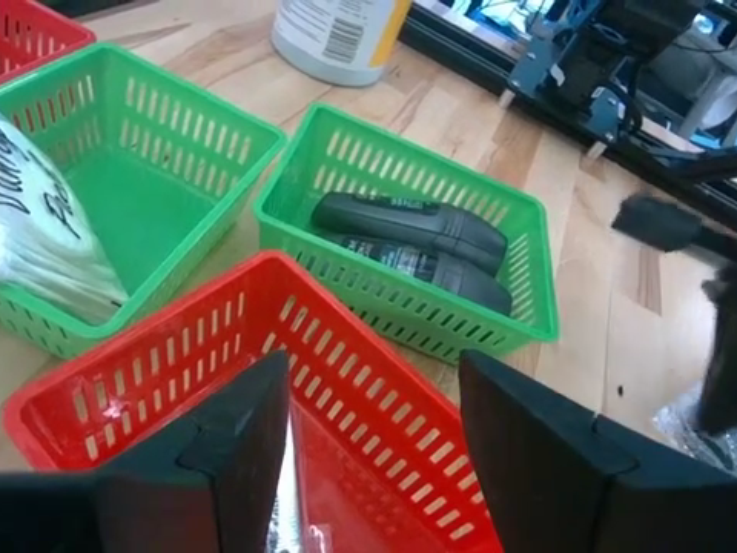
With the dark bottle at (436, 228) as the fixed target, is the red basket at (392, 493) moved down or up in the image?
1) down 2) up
2
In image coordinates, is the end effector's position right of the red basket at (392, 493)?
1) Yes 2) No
2
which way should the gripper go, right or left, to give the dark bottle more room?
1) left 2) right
1
